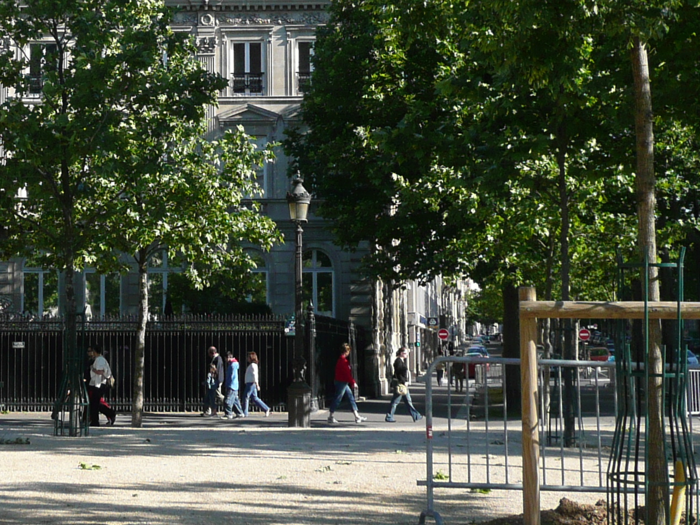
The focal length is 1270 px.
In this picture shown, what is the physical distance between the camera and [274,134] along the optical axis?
49.5 metres

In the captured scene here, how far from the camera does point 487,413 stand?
14037 mm

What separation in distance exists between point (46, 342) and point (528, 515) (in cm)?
2137

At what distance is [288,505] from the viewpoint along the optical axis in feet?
42.2

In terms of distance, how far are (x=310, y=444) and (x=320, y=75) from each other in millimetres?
14221

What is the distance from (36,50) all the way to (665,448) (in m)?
14.5

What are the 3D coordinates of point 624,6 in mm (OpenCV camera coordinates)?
(1999, -1892, 9569)

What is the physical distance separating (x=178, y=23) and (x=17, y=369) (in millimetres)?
22254

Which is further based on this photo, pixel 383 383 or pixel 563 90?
pixel 383 383

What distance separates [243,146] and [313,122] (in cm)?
214

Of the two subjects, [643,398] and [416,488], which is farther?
[416,488]

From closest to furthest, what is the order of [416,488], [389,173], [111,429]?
[416,488], [111,429], [389,173]

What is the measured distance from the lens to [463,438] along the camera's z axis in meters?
20.7

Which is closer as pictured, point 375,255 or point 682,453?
point 682,453

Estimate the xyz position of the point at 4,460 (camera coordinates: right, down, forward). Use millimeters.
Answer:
(-4667, 2689, 16876)

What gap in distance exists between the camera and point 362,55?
104 feet

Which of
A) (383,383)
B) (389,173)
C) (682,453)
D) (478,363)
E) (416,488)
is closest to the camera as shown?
(682,453)

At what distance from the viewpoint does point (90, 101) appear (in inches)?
812

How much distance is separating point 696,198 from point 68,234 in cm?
1919

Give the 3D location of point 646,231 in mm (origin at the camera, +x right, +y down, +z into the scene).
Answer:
(2223, -247, 10057)

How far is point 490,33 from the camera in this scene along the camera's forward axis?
36.6ft

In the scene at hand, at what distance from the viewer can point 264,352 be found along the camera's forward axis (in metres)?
32.5

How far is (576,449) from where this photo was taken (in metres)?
18.0
